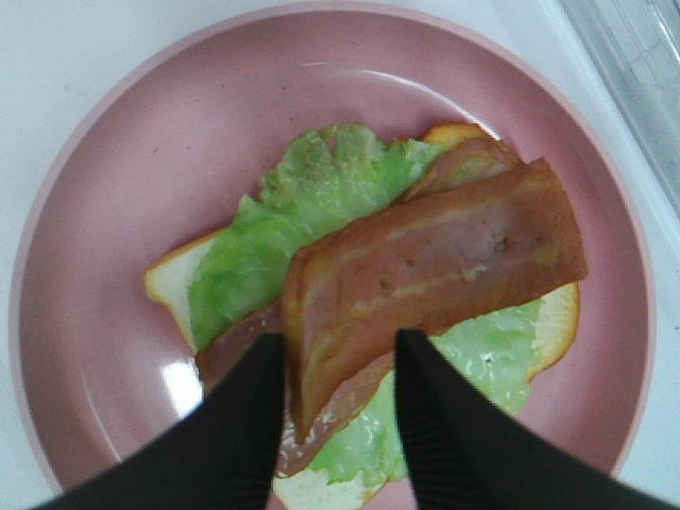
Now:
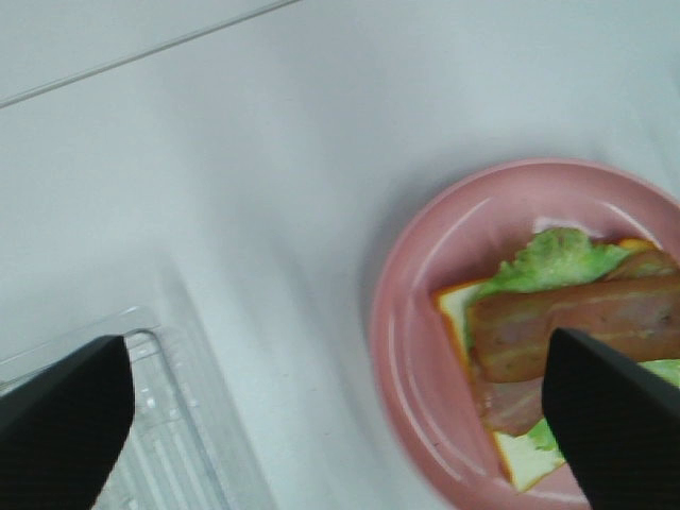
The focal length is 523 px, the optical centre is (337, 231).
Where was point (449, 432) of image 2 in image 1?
hidden
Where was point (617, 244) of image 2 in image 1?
[424, 138]
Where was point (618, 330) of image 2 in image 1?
[435, 275]
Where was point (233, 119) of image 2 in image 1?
out of view
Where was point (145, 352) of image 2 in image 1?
out of view
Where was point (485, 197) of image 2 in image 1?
[209, 91]
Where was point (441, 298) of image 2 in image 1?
[150, 274]
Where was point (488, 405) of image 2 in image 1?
hidden
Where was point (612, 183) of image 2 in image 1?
[403, 38]
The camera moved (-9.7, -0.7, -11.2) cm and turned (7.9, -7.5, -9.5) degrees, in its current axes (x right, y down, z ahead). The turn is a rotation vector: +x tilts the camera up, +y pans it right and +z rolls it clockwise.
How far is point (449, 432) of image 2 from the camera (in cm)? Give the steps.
In image 1: hidden, so can't triangulate
Depth: about 29.4 cm
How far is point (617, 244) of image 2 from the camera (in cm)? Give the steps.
In image 1: (424, 138)
Lens distortion: small
With the camera's turn undone = (424, 138) rotated by (-7.9, 7.5, 9.5) degrees = (503, 231)
Disparity in x = 503 - 617 = -114 px
Pixels from centre = 503 - 337 = 166 px
Depth = (focal length * move right - pixels from centre * move ahead) / disparity = (523 * (-9.7) - 166 * (-11.2)) / (-114) = (-5073.1 - (-1859.2)) / (-114) = -3213.9 / (-114) = 28.2 cm
